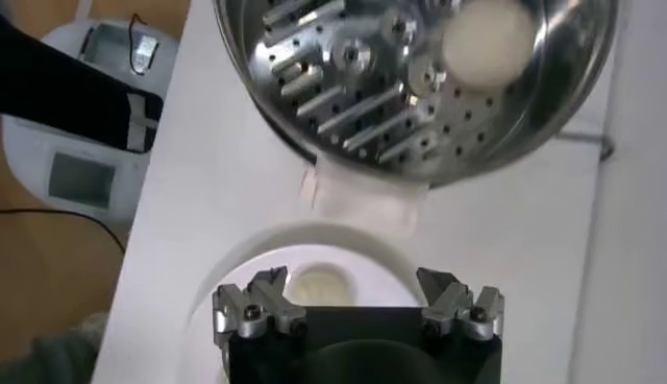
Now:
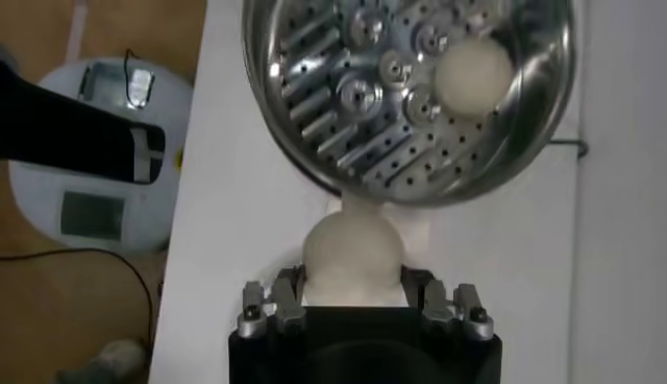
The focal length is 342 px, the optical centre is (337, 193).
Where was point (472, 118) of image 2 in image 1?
[482, 91]
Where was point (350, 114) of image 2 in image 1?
[339, 72]
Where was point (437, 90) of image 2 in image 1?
[443, 54]
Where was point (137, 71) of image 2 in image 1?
[143, 38]
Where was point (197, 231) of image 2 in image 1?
[168, 198]
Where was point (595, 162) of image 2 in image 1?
[622, 164]
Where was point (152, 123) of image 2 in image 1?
[152, 91]
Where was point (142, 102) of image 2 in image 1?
[144, 70]
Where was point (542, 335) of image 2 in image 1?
[539, 352]
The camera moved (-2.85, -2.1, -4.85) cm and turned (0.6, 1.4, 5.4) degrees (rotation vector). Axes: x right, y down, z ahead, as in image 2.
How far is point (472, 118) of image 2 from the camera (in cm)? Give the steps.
In image 1: (482, 91)
Lens distortion: small
With the camera's turn undone = (482, 91) rotated by (-0.6, -1.4, -5.4) degrees = (462, 83)
Parallax in y = 83 - 118 = -35 px
Pixels from centre = 83 - 193 = -110 px
Depth = (focal length * move down - pixels from centre * move ahead) / parallax = (342 * (-2.1) - (-110) * (-4.85)) / (-35) = (-718.2 - 533.5) / (-35) = -1251.7 / (-35) = 35.8 cm
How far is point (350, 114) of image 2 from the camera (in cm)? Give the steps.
In image 1: (339, 72)
Lens distortion: small
With the camera's turn undone = (339, 72) rotated by (-0.6, -1.4, -5.4) degrees = (319, 77)
Parallax in y = 77 - 114 = -37 px
Pixels from centre = 77 - 193 = -116 px
Depth = (focal length * move down - pixels from centre * move ahead) / parallax = (342 * (-2.1) - (-116) * (-4.85)) / (-37) = (-718.2 - 562.6) / (-37) = -1280.8 / (-37) = 34.6 cm
